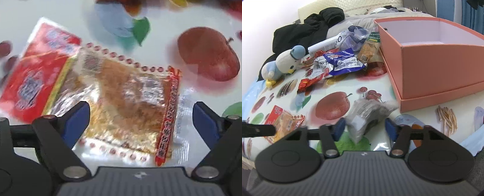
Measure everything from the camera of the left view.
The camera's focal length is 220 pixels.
Question: Say the depth of the red snack packet at [94, 87]. Use centimeters. Format: JSON
Answer: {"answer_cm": 21}

Question: What's the camera's distance to the point at [225, 150]? Use centimeters. Format: JSON
Answer: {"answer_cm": 7}

Question: Judge whether the point at [73, 68] lies more than 30 centimeters away from the camera. Format: JSON
Answer: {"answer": false}

